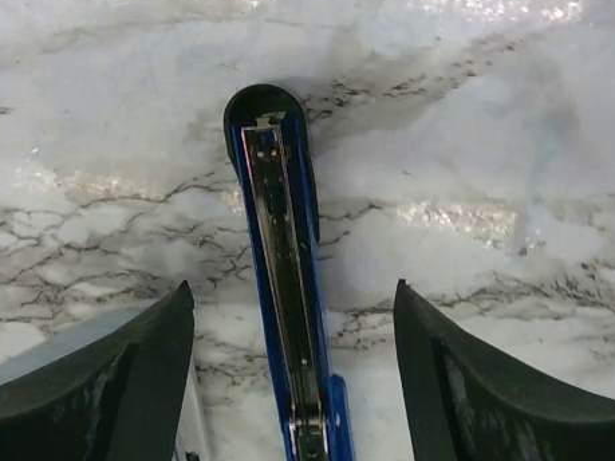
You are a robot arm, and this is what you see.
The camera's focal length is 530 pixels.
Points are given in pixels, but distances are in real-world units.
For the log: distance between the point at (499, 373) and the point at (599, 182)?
5.8 in
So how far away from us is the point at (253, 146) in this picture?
6.8 in
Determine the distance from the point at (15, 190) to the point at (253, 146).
4.5 in
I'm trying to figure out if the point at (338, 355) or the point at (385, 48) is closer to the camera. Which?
the point at (385, 48)
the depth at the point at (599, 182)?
7.9 in
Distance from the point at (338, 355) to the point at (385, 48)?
5.3 in
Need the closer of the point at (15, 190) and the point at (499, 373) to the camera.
the point at (499, 373)
